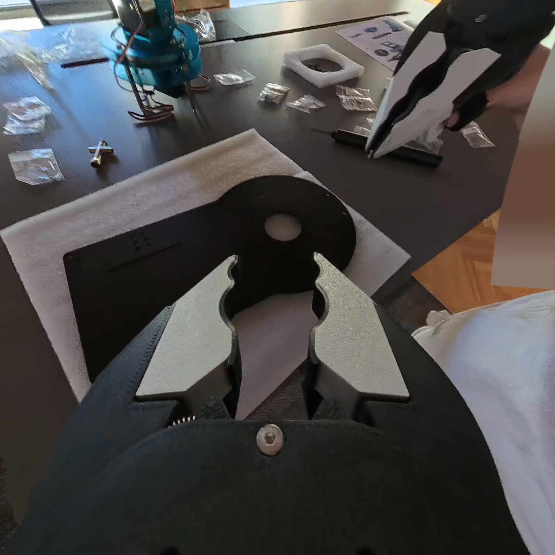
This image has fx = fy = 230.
Q1. How far into the scene is the white foam sheet at column 180, row 180, counting from the camera? (in mm) No need to be exact.
A1. I'd say 280 millimetres.

Q2. Quick check: how far is the white foam sheet at column 180, row 180 from the black screwdriver at column 420, row 154? (in mm) No need to be exact.
A2. About 331 millimetres.

Q3. From this vantage point, how far off is the black screwdriver at column 420, row 154? (in mm) No need to be exact.
A3. Looks like 333 millimetres.

Q4. Depth estimate for the black plate at column 210, row 249, please. (in mm) No need to be exact.
A4. About 233 millimetres.

